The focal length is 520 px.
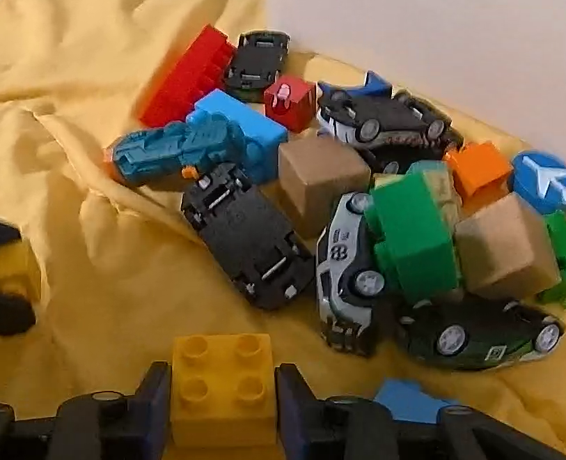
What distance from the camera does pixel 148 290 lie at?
19.6 centimetres

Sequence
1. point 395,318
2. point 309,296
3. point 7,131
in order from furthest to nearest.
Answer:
point 7,131, point 309,296, point 395,318

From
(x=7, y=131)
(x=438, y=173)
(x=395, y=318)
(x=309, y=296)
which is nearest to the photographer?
(x=395, y=318)

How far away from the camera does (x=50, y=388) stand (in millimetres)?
164

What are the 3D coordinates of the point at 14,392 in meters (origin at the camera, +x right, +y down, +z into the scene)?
(-0.095, 0.058, 0.162)

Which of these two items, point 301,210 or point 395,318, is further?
point 301,210

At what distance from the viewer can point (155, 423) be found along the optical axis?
0.102 m

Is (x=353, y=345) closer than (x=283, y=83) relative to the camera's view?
Yes

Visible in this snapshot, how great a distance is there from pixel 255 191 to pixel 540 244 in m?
0.112

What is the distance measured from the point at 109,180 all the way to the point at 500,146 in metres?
0.197

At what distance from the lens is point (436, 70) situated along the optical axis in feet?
0.867

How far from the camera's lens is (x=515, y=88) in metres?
0.239

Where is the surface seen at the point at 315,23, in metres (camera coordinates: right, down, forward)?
(0.022, -0.123, 0.294)

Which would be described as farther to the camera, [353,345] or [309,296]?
[309,296]

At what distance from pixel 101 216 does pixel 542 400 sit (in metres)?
0.194

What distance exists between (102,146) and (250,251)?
4.28 inches

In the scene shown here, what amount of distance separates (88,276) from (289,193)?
0.090 meters

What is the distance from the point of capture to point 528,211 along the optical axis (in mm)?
181

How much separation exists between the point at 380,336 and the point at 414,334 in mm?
14

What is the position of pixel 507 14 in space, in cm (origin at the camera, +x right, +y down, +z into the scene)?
(10.8, -10.1, 21.4)

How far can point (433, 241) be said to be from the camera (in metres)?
0.159

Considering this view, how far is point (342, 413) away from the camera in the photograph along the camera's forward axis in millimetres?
101

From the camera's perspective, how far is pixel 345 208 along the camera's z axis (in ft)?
0.638
